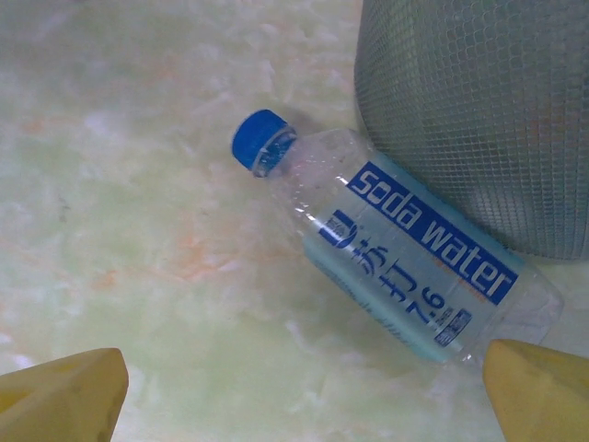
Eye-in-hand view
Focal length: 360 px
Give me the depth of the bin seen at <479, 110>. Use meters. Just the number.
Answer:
0.119
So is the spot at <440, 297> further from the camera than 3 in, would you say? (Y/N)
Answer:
Y
